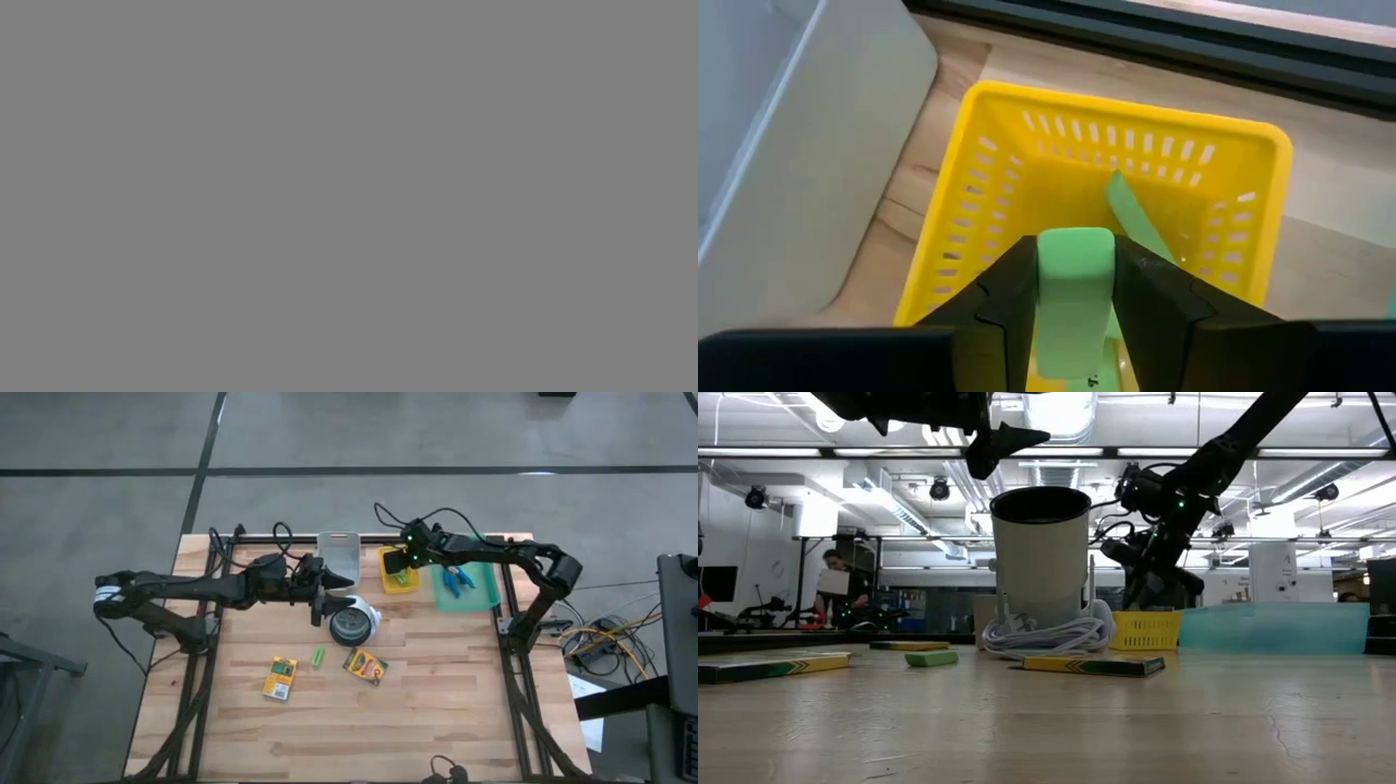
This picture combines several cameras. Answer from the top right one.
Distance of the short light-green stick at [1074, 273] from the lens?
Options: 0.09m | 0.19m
0.09m
